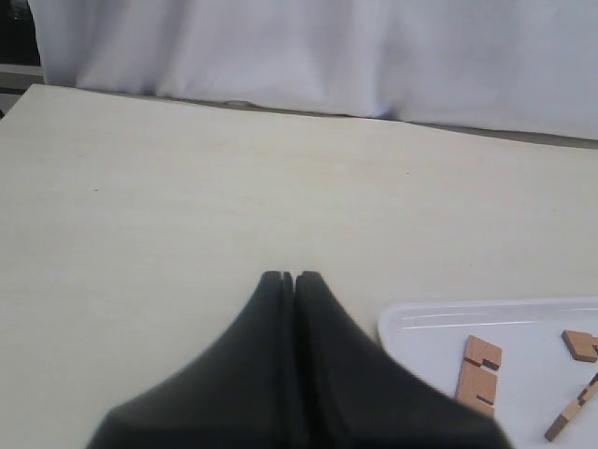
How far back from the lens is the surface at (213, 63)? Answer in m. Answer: 0.640 m.
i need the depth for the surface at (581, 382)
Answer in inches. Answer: 13.7 in.
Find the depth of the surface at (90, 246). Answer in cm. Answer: 39.1 cm.
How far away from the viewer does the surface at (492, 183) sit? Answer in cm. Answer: 59.6 cm.
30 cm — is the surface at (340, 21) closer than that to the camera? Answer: Nope.
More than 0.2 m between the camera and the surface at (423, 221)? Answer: Yep.
